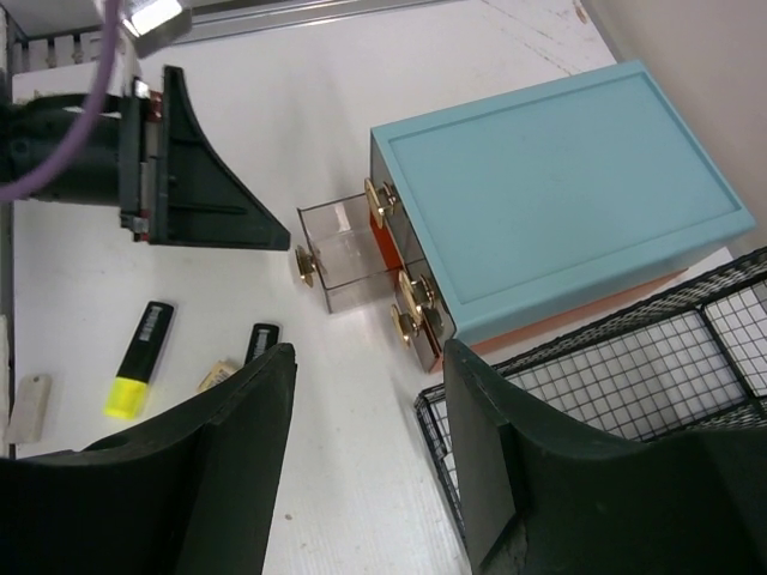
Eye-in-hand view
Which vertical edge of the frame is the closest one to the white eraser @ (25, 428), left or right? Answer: Left
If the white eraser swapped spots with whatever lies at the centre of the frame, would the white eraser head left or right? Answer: Right
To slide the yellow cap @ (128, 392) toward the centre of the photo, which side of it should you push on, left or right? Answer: Left
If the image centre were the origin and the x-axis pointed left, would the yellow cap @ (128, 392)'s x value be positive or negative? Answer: Positive
